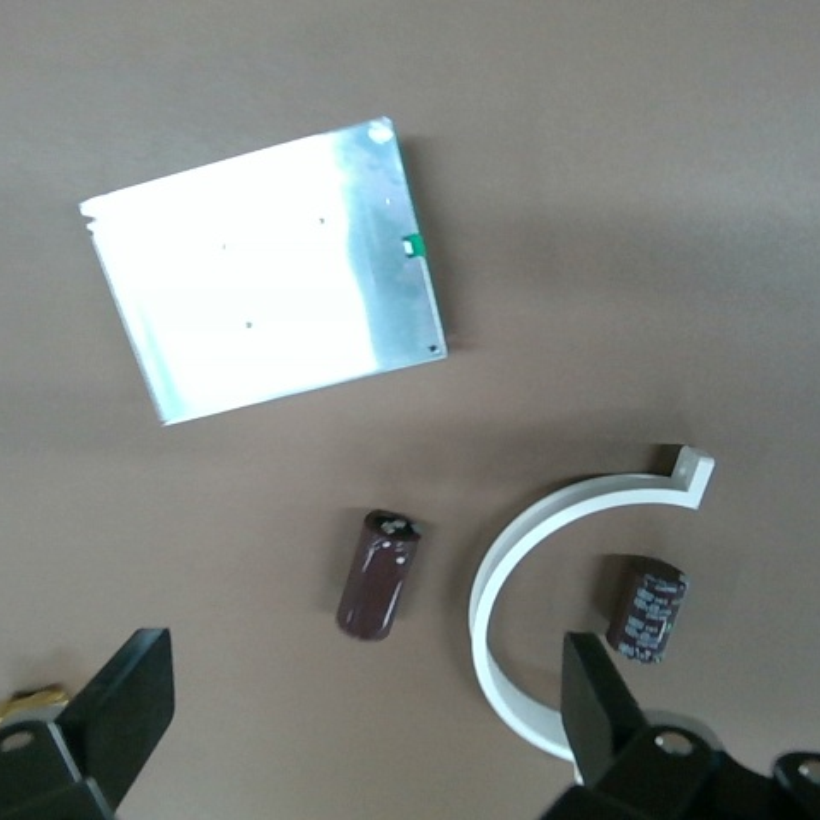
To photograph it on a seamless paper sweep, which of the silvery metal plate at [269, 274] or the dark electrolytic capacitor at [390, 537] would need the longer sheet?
The silvery metal plate.

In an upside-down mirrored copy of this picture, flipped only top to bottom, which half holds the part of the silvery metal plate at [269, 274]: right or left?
Left.

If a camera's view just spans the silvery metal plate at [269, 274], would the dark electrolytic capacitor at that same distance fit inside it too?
Yes.

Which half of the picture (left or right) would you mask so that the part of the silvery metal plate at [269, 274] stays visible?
Right.

